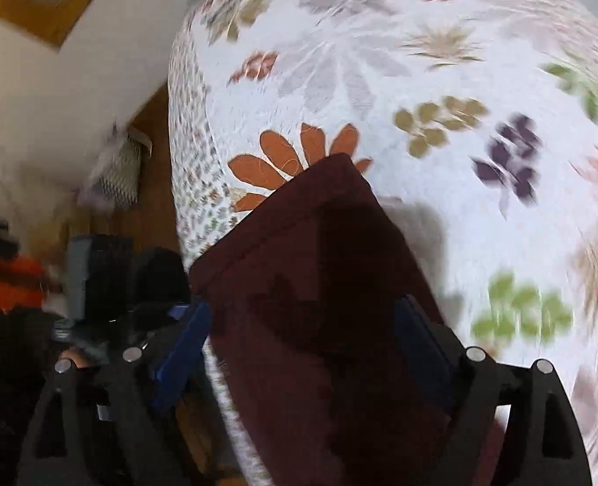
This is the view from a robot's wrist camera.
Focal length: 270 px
So is the orange flower at (276, 161) further from the camera than 100 mm, would you say? True or false?
true
camera to the spot at (420, 30) distance pls
In millimeters, please.
227 mm.
How much deeper does the spot at (205, 247) sit in the image than the spot at (523, 351)? In millimeters, please.
About 160 mm.
